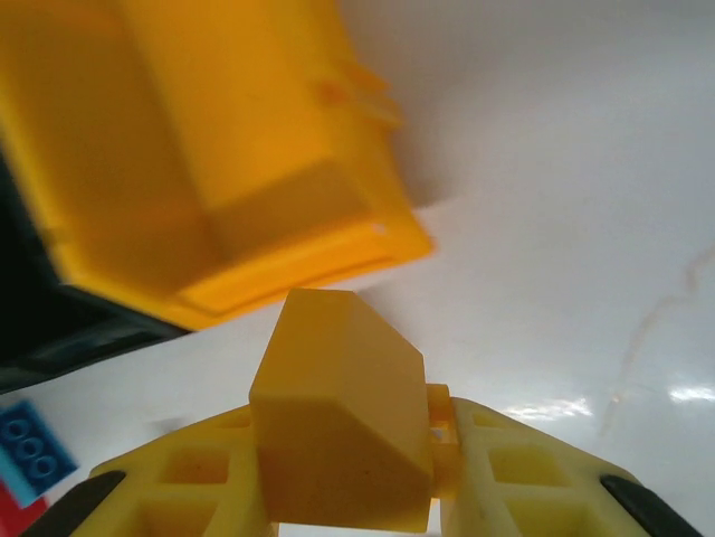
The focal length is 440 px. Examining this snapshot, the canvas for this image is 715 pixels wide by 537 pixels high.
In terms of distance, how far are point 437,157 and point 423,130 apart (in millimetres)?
12

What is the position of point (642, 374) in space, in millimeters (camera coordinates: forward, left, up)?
(178, -117, -43)

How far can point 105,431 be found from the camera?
0.30 m

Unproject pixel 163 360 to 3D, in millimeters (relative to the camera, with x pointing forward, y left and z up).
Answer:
(263, 115, -55)

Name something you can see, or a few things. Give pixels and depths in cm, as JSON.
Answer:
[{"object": "yellow bin", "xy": [225, 168], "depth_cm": 21.3}]

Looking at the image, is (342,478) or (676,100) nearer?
(342,478)

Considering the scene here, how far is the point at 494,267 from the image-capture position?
0.613ft

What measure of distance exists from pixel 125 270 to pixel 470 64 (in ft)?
0.52

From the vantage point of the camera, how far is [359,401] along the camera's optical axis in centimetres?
6.6

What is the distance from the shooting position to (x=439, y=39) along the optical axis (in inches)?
6.78

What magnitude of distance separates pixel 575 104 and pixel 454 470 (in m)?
0.15

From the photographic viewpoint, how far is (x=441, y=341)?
20.2cm

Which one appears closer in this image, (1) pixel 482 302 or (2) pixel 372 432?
(2) pixel 372 432

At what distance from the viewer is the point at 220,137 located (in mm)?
211

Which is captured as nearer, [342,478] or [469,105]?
[342,478]

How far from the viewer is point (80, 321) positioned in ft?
0.73

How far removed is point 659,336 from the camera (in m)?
0.17

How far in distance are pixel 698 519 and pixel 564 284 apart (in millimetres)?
115
